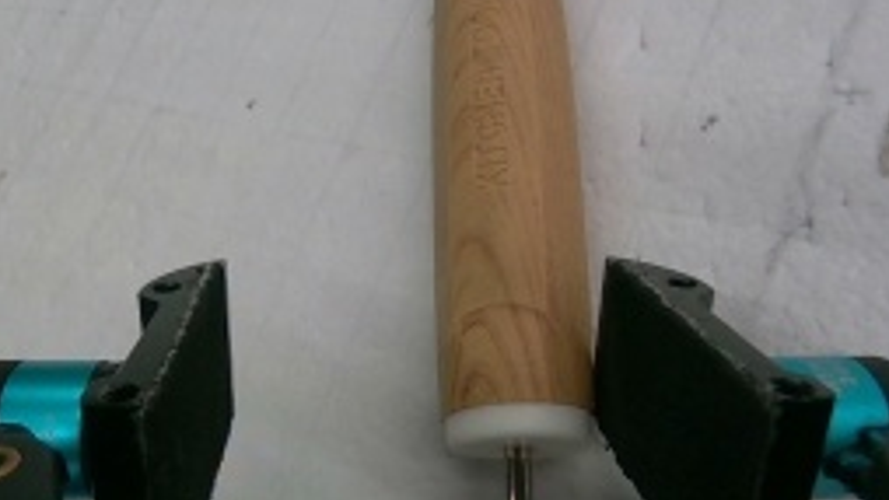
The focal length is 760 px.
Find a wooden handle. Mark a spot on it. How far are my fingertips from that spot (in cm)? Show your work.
Where the fingertips would meet: at (395, 334), depth ≈ 11.2 cm
Wooden handle: at (505, 134), depth ≈ 11.5 cm
Forward = object depth − fingertip depth = 11.5 − 11.2 = 0.3 cm
Right of the fingertips ≈ 1.7 cm
Down from the fingertips ≈ -3.0 cm
Distance = √(forward² + right² + down²) = √(0.3² + 1.7² + (-3.0)²) = 3.5 cm
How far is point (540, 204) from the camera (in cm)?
11.0
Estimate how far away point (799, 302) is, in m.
0.104
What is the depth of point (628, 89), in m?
0.128
